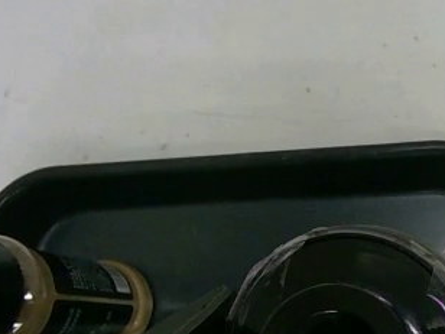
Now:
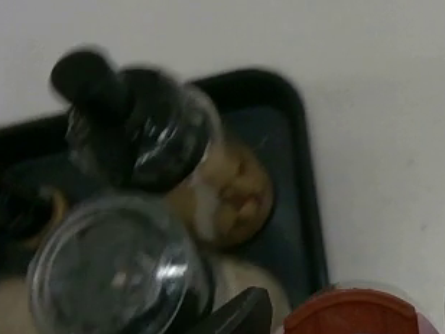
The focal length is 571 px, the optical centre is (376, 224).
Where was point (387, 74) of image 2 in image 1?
out of view
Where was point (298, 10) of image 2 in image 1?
out of view
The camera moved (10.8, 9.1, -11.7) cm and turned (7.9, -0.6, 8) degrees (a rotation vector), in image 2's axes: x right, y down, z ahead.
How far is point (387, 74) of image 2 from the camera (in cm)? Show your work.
In image 1: out of view, so can't triangulate
Depth by eye: about 36.0 cm
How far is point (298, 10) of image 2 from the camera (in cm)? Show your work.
In image 1: out of view, so can't triangulate
Depth by eye: about 38.5 cm
